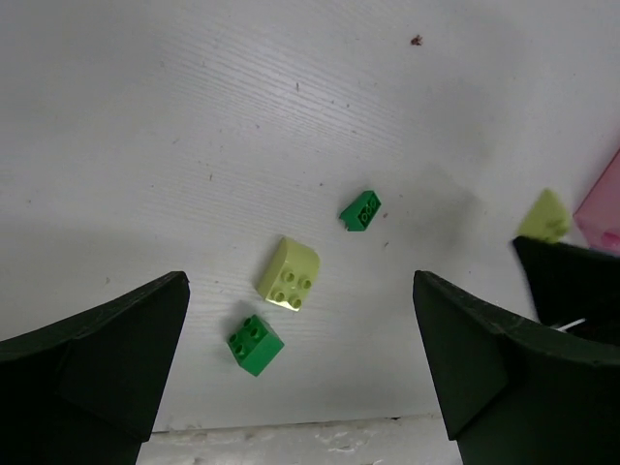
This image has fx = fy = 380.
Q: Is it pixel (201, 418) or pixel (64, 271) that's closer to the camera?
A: Pixel (64, 271).
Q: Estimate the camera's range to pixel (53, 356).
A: 75 mm.
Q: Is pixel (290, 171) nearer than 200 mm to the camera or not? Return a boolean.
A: False
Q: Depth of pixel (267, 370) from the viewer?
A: 317 mm.
